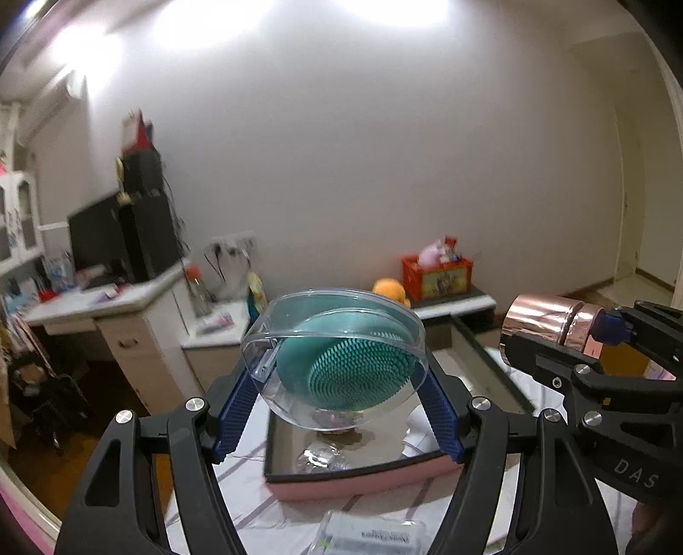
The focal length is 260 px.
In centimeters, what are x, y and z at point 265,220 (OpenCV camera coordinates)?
(-36.6, -27.7, 123.0)

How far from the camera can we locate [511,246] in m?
1.459

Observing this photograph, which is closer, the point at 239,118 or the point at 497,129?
the point at 239,118

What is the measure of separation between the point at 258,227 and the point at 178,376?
0.788 meters

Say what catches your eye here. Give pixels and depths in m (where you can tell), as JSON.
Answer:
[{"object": "striped tablecloth", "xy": [256, 510]}, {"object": "teal bristled brush", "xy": [350, 368], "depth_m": 0.079}, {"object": "small clear packet", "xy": [372, 535]}, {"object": "pink box", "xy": [363, 478], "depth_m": 0.182}]

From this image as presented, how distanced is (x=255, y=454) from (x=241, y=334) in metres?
0.836

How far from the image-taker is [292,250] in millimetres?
1295

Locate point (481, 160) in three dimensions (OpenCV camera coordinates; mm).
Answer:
(805, -669, 1258)

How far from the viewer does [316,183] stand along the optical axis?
120.3 cm

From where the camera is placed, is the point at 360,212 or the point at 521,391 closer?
the point at 521,391

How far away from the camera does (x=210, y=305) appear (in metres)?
1.234

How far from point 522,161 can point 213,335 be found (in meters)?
1.999

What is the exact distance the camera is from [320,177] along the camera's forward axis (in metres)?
1.196

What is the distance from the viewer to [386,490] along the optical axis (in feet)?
0.648

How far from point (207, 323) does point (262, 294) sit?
0.303 metres

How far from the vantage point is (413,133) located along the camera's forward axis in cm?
117.4

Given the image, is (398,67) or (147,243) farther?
(398,67)

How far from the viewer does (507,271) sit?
4.962ft
